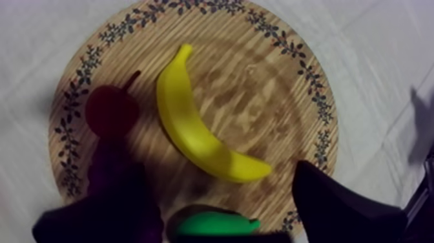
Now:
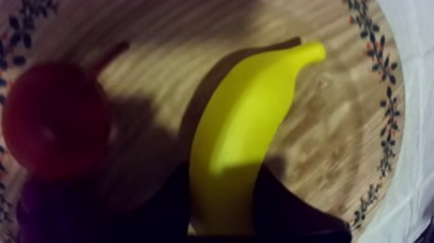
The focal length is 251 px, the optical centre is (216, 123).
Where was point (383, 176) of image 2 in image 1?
[327, 123]
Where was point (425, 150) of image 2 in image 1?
[374, 101]
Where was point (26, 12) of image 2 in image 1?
[85, 67]
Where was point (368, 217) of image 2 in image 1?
[330, 158]
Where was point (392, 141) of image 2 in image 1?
[323, 96]
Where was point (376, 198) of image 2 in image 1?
[330, 141]
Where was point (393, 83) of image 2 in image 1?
[304, 57]
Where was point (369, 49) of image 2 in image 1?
[274, 41]
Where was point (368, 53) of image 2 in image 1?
[274, 44]
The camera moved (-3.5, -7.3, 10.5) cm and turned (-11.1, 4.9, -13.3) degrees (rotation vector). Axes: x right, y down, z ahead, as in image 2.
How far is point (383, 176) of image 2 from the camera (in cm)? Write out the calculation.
Match in image 1: (327, 123)
Lens distortion: too large to triangulate
Estimated depth ≈ 18.0 cm
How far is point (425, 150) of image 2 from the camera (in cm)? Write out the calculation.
Match in image 1: (374, 101)
Lens distortion: too large to triangulate
Estimated depth ≈ 21.3 cm
